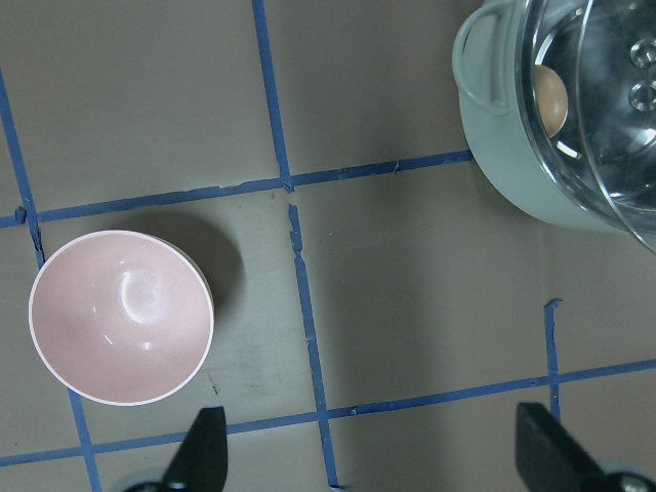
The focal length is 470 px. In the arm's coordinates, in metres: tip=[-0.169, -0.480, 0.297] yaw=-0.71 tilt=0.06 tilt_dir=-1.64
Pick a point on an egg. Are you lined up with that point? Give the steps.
Egg: at (549, 87)
Going straight down, the gripper lands at: (332, 260)
Gap right in the picture ≈ 0.167 m
Gap up in the picture ≈ 0.146 m
Picture right, in the arm's axes = (cos(yaw), sin(yaw)) = (cos(-0.71), sin(-0.71)) = (0.758, -0.652)
Picture up, in the arm's axes = (-sin(yaw), cos(yaw)) = (0.652, 0.758)
Move = gap right * picture right + gap up * picture up = 0.167 * (0.758, -0.652) + 0.146 * (0.652, 0.758) = (0.222, 0.002) m
Target = tip + move = (-0.169, -0.480) + (0.222, 0.002) = (0.053, -0.478) m
Length of the move = sqrt(0.222^2 + 0.002^2) = 0.222 m
Lined up (within 0.02 m)? 0.222 >= 0.02, so no
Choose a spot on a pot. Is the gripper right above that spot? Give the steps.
Pot: at (551, 176)
Going straight down, the gripper lands at: (332, 260)
Gap right in the picture ≈ 0.145 m
Gap up in the picture ≈ 0.078 m
Picture right, in the arm's axes = (cos(yaw), sin(yaw)) = (cos(-0.71), sin(-0.71)) = (0.758, -0.652)
Picture up, in the arm's axes = (-sin(yaw), cos(yaw)) = (0.652, 0.758)
Move = gap right * picture right + gap up * picture up = 0.145 * (0.758, -0.652) + 0.078 * (0.652, 0.758) = (0.161, -0.035) m
Target = tip + move = (-0.169, -0.480) + (0.161, -0.035) = (-0.008, -0.515) m
Length of the move = sqrt(0.161^2 + (-0.035)^2) = 0.165 m
Lined up (within 0.02 m)? 0.165 >= 0.02, so no
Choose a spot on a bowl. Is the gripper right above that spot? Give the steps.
Bowl: at (121, 310)
Going straight down, the gripper lands at: (332, 260)
Gap right in the picture ≈ -0.200 m
Gap up in the picture ≈ -0.042 m
Picture right, in the arm's axes = (cos(yaw), sin(yaw)) = (cos(-0.71), sin(-0.71)) = (0.758, -0.652)
Picture up, in the arm's axes = (-sin(yaw), cos(yaw)) = (0.652, 0.758)
Move = gap right * picture right + gap up * picture up = -0.200 * (0.758, -0.652) + (-0.042) * (0.652, 0.758) = (-0.179, 0.099) m
Target = tip + move = (-0.169, -0.480) + (-0.179, 0.099) = (-0.348, -0.381) m
Length of the move = sqrt((-0.179)^2 + 0.099^2) = 0.205 m
Lined up (within 0.02 m)? 0.205 >= 0.02, so no
